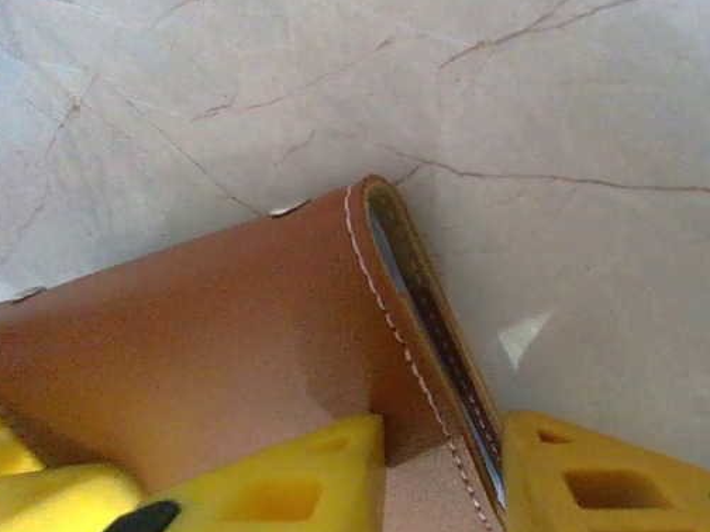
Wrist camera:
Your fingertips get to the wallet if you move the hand five centimetres left, one centimetre up and one centimetre forward.
